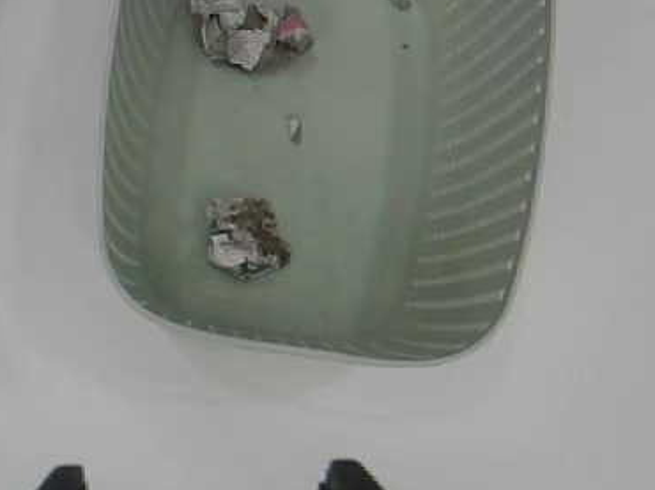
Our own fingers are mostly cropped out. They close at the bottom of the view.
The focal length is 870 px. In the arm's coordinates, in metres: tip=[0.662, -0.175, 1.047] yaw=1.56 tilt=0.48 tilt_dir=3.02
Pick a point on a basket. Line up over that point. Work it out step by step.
Basket: pixel (404, 197)
Going straight down, the gripper lands at: (157, 394)
Error right in the picture ≈ 0.114 m
Error up in the picture ≈ 0.089 m
Picture right, in the arm's axes = (cos(yaw), sin(yaw)) = (cos(1.56), sin(1.56)) = (0.011, 1.000)
Picture up, in the arm's axes = (-sin(yaw), cos(yaw)) = (-1.000, 0.011)
Move = error right × picture right + error up × picture up = 0.114 × (0.011, 1.000) + 0.089 × (-1.000, 0.011) = (-0.088, 0.115) m
New position = tip + move = (0.662, -0.175) + (-0.088, 0.115) = (0.574, -0.060) m
Distance to move = √((-0.088)² + 0.115²) = 0.145 m
Lined up before the move (within 0.02 m)? 0.145 ≥ 0.02, so no
